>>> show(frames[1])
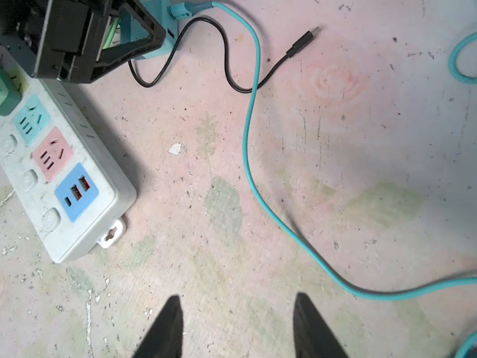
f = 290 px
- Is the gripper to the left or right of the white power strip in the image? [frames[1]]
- right
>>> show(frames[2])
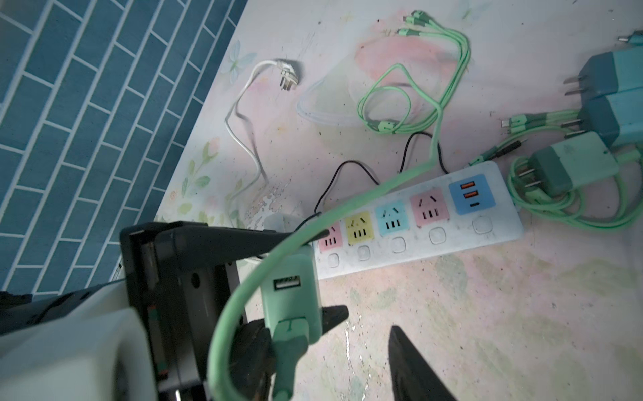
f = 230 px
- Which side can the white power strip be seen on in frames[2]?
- right
